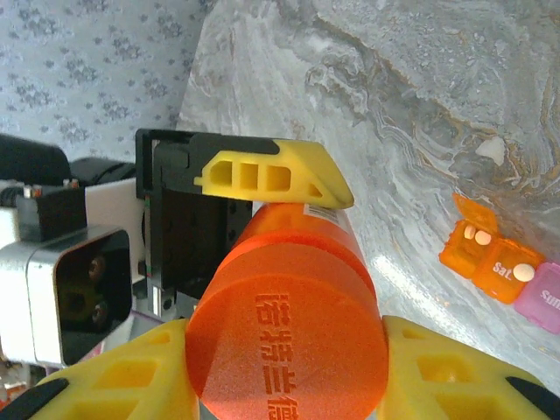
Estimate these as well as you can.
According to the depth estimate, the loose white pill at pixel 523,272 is 8.6 inches from the camera.
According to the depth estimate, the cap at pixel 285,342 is 2.9 inches from the camera.
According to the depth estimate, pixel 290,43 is 16.6 inches from the camera.
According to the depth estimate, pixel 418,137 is 11.7 inches from the camera.
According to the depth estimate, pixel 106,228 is 5.1 inches from the camera.
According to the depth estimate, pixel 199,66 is 23.5 inches from the camera.
